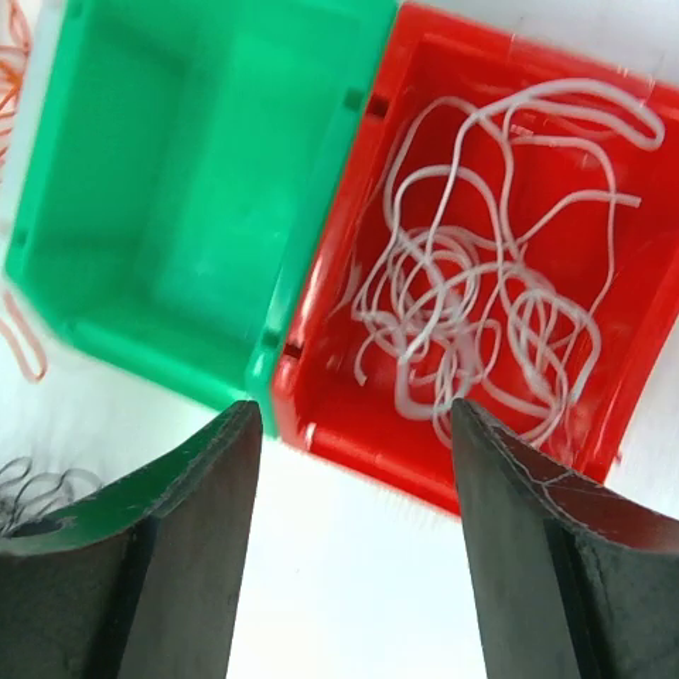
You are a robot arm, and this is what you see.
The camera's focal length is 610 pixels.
Input: With a tolerance of 0.02 m, is the gripper pointed at the red plastic bin near (451,57)? Return a boolean.
Output: false
Input: Is the green plastic bin near (201,112) to the gripper's left or to its right?
Output: left
Input: How far does the TCP still need to travel forward to reach the level of the red plastic bin near (451,57)? No need to be exact.
Output: 0.12 m
